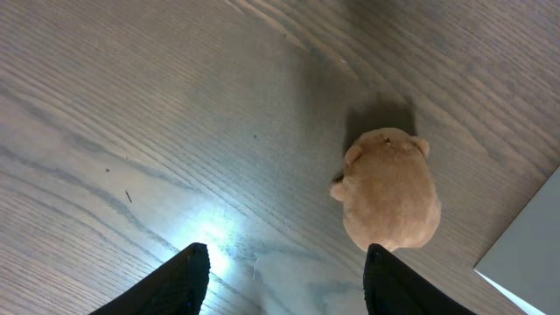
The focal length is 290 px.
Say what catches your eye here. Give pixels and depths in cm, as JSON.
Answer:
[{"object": "container", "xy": [529, 255], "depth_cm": 26.5}, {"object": "plush", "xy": [389, 187], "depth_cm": 21.8}]

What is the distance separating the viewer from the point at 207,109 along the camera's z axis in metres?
0.293

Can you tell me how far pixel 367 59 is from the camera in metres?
0.295

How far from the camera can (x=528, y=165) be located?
0.304 meters

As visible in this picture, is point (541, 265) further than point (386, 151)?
Yes

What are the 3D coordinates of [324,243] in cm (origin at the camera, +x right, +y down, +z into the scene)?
(4.5, 9.1, 30.3)

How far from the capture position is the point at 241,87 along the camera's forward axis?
29.3cm

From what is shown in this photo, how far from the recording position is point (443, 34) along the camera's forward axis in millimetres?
295

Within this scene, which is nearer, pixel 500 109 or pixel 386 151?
pixel 386 151

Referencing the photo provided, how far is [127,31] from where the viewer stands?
287 millimetres

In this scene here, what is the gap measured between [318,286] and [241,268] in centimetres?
8.5

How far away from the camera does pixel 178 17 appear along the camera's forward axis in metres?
0.288

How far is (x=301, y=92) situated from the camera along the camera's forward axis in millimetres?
294

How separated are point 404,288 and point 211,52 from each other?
28.3 centimetres

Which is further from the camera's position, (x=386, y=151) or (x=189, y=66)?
(x=189, y=66)

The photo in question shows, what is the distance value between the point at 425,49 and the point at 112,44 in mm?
324

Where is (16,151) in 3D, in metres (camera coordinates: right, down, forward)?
(-0.274, -0.006, 0.290)

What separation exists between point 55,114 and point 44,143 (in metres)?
0.033
